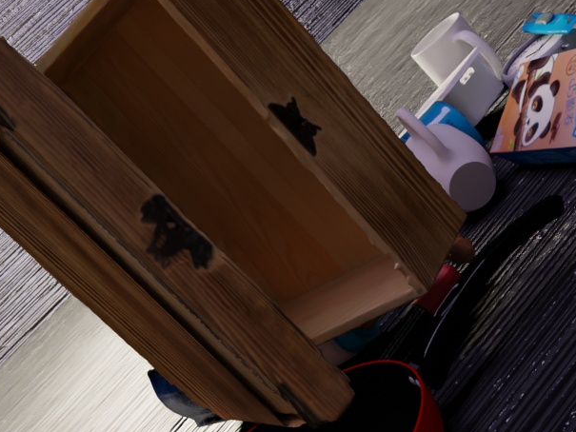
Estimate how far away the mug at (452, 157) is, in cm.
76.6
